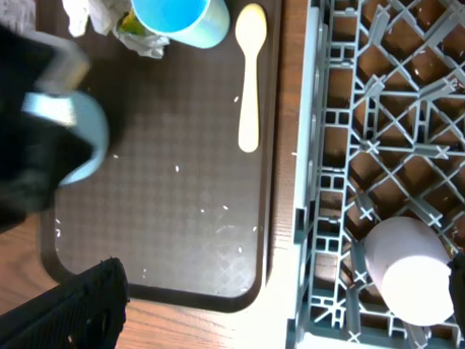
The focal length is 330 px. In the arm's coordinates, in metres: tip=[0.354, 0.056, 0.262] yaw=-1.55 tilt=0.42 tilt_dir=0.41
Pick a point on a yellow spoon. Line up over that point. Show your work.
Yellow spoon: pixel (251, 19)
Going straight down, the gripper lands at: (323, 188)
Error right in the image ≈ -0.078 m
Error up in the image ≈ 0.179 m
Image right, in the arm's axes = (cos(yaw), sin(yaw)) = (cos(-1.55), sin(-1.55)) = (0.021, -1.000)
Image up, in the arm's axes = (-sin(yaw), cos(yaw)) = (1.000, 0.021)
Move = error right · image right + error up · image up = -0.078 · (0.021, -1.000) + 0.179 · (1.000, 0.021) = (0.177, 0.082) m
New position = tip + move = (0.354, 0.056) + (0.177, 0.082) = (0.531, 0.138) m
Length of the move = √(0.177² + 0.082²) = 0.195 m
Already lined up (within 0.02 m)? 0.195 ≥ 0.02, so no
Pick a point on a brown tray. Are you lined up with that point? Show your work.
Brown tray: pixel (179, 222)
Going straight down, the gripper lands at: (323, 188)
Error right in the image ≈ -0.172 m
Error up in the image ≈ -0.047 m
Image right, in the arm's axes = (cos(yaw), sin(yaw)) = (cos(-1.55), sin(-1.55)) = (0.021, -1.000)
Image up, in the arm's axes = (-sin(yaw), cos(yaw)) = (1.000, 0.021)
Move = error right · image right + error up · image up = -0.172 · (0.021, -1.000) + (-0.047) · (1.000, 0.021) = (-0.051, 0.171) m
New position = tip + move = (0.354, 0.056) + (-0.051, 0.171) = (0.303, 0.227) m
Length of the move = √((-0.051)² + 0.171²) = 0.178 m
Lined up (within 0.02 m)? 0.178 ≥ 0.02, so no
